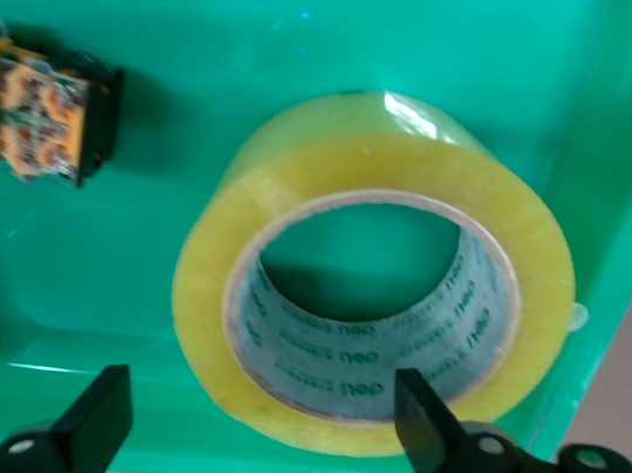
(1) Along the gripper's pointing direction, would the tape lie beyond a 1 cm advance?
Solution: yep
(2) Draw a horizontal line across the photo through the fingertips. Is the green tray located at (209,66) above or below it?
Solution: above
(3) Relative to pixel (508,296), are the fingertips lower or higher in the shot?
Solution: lower
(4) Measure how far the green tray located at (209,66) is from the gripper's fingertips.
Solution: ~11 cm
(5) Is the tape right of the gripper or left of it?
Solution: right
